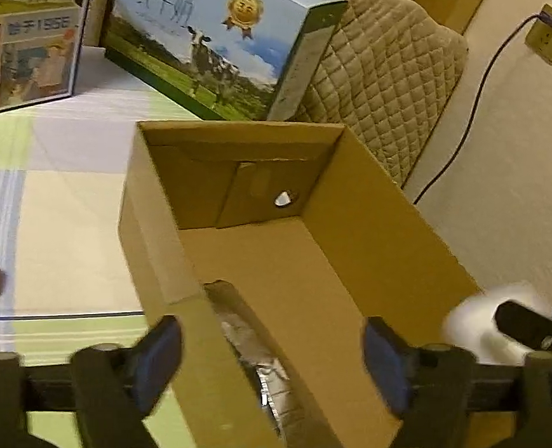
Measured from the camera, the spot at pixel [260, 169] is 0.441 m away.
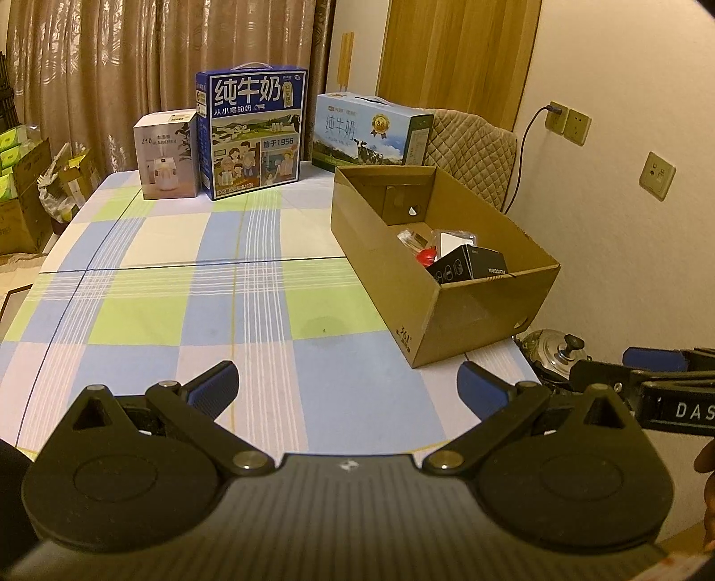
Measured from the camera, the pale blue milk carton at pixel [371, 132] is 0.716 m away.
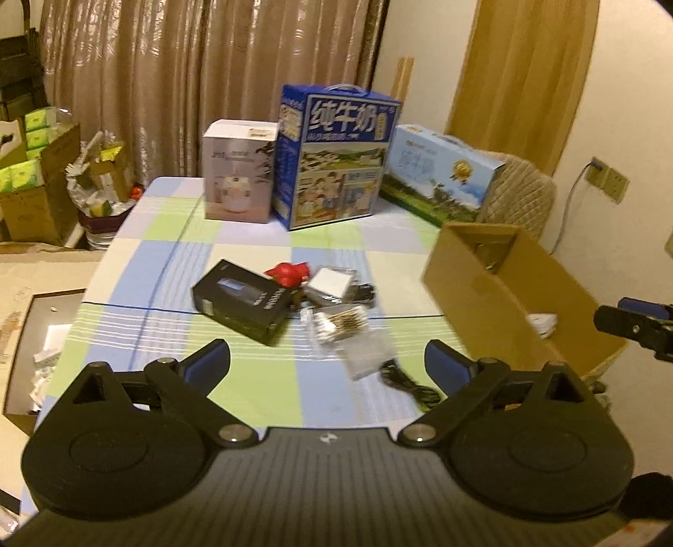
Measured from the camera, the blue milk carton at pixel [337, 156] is 0.566 m away.
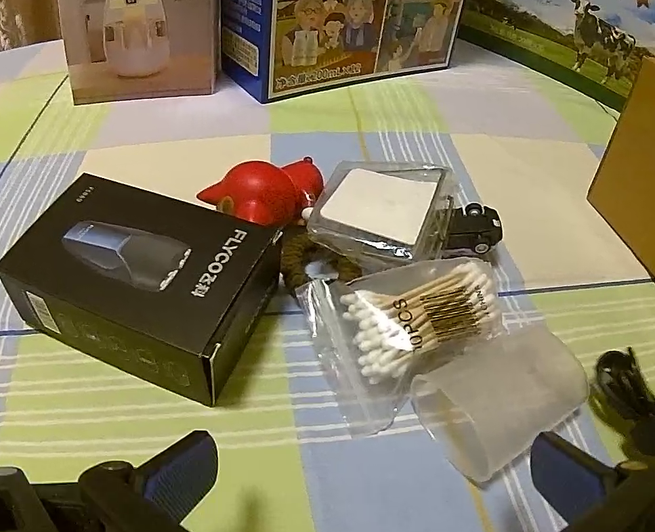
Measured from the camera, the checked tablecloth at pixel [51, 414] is 0.206 m away.
